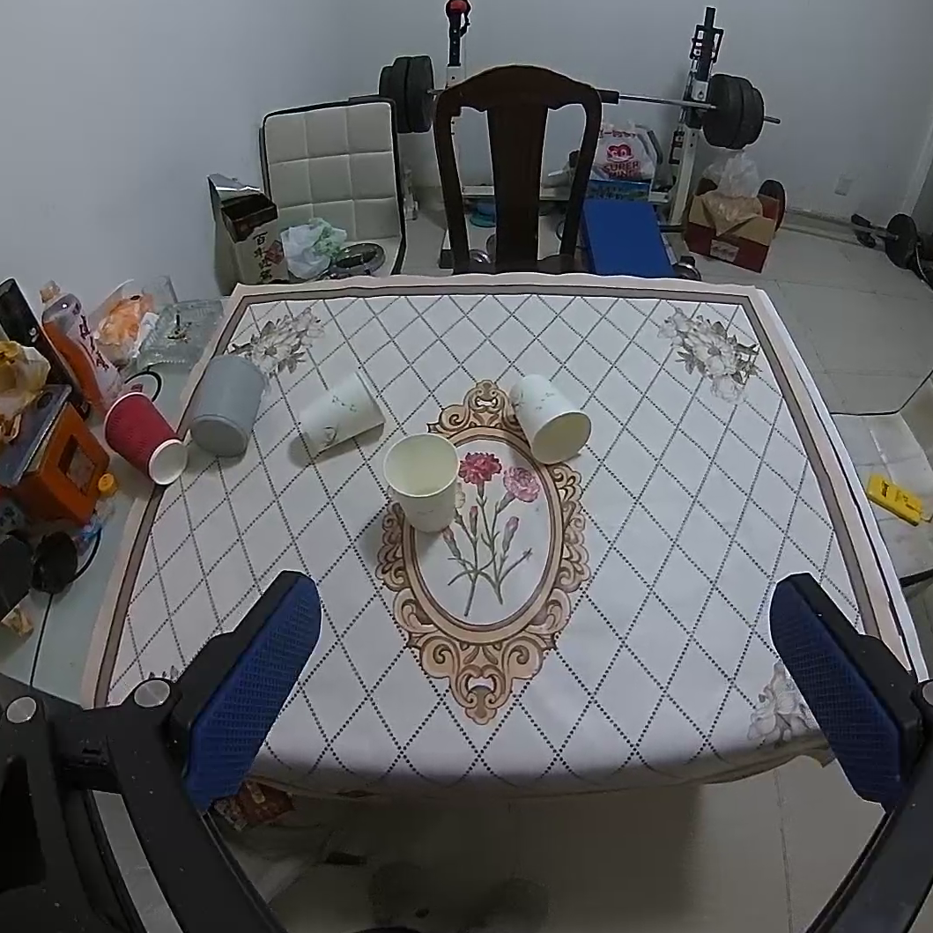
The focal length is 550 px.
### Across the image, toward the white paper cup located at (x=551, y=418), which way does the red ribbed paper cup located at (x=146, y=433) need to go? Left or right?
Right

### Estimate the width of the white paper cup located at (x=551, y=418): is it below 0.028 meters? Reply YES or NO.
NO

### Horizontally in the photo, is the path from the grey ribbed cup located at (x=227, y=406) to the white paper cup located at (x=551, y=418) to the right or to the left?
Right

